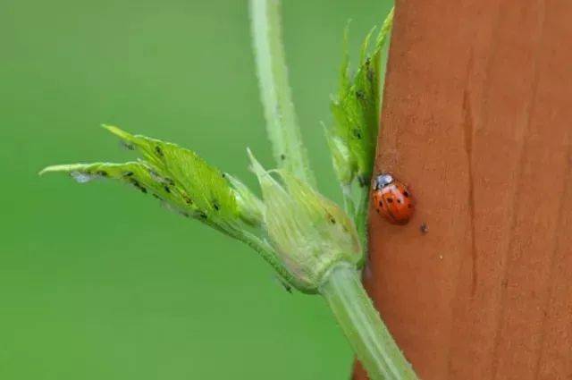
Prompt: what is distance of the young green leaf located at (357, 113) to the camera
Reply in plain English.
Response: I'd estimate 27.0 centimetres.

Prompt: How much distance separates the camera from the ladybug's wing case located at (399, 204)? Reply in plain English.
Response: Close to 25.8 centimetres.

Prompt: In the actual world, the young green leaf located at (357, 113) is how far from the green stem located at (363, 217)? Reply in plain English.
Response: Estimated: 1.4 centimetres.

